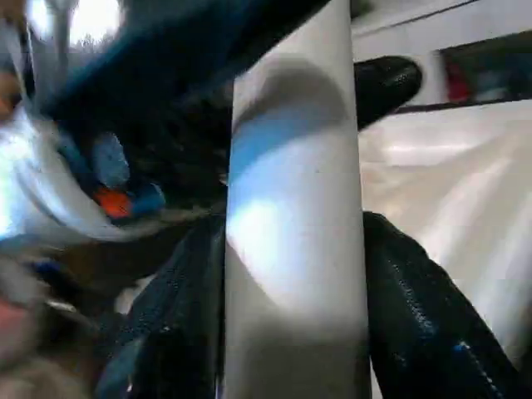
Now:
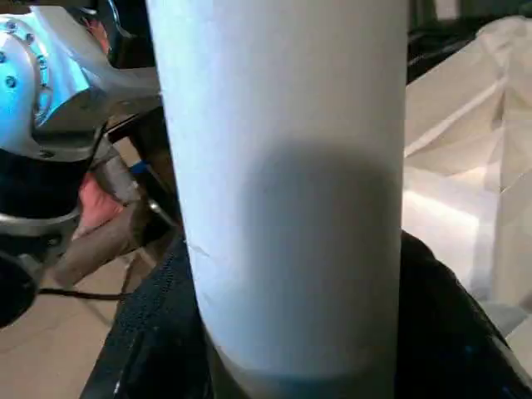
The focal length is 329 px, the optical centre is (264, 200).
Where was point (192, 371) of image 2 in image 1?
on the gripper
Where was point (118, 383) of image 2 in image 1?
on the gripper
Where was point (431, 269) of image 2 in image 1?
on the gripper
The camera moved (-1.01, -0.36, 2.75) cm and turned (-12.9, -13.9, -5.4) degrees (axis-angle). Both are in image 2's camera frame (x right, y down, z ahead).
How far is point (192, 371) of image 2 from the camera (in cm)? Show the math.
Match in image 1: it moves with the camera, so can't triangulate
Depth ≈ 6.5 cm
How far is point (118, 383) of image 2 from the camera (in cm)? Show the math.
Match in image 1: it moves with the camera, so can't triangulate
Depth ≈ 5.3 cm
